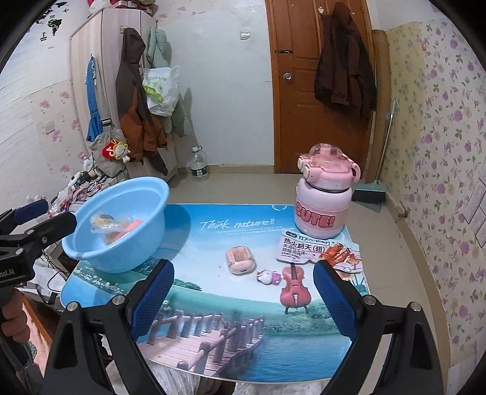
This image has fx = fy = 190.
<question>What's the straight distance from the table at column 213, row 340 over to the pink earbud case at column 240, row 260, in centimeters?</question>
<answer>12.6 cm</answer>
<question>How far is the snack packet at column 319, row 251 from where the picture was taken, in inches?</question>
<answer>11.7 in</answer>
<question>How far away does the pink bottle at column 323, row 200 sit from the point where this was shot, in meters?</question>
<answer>0.277 m</answer>
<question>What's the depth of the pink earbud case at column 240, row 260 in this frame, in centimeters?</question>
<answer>27.1 cm</answer>
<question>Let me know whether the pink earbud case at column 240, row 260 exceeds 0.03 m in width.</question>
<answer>Yes</answer>
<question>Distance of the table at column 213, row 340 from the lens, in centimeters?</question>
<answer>19.1 cm</answer>
